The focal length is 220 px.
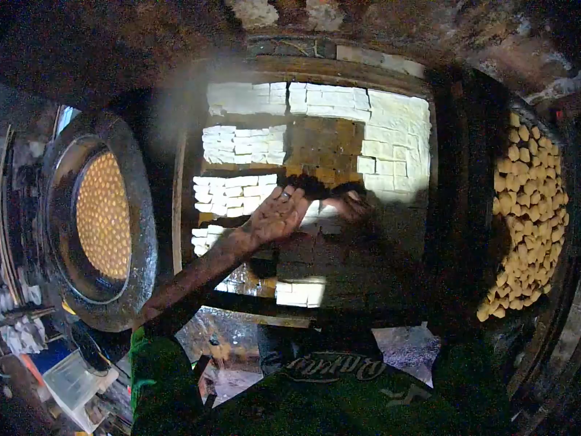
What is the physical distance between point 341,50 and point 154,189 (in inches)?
32.39

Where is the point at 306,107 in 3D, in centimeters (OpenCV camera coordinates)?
(3.2, -23.5, 43.4)

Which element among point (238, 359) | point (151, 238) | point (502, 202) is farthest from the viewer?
point (238, 359)

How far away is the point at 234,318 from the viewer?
1344mm

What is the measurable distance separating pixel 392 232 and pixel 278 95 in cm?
38.2

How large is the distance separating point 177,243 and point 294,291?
0.282m

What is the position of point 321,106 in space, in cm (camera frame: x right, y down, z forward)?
(6.5, -23.8, 43.1)

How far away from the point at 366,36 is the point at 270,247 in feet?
2.602

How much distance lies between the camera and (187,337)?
4.578ft

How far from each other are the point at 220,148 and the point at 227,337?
4.550 ft

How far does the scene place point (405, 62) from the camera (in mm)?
583

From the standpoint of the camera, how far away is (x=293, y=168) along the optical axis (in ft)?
1.551

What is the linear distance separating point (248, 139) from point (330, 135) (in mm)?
176

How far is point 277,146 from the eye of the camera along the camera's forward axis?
1.462 feet

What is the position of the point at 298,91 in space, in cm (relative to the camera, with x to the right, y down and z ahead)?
(1.7, -27.3, 42.8)

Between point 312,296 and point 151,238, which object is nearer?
point 312,296

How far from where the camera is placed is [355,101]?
0.427 metres

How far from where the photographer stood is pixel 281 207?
41.4 centimetres

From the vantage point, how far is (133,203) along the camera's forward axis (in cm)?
66.9

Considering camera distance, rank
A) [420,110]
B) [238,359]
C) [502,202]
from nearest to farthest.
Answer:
[502,202] → [420,110] → [238,359]

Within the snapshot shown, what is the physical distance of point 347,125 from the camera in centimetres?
45.5

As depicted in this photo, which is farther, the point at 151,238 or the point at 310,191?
the point at 151,238

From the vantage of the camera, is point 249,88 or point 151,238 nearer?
point 249,88
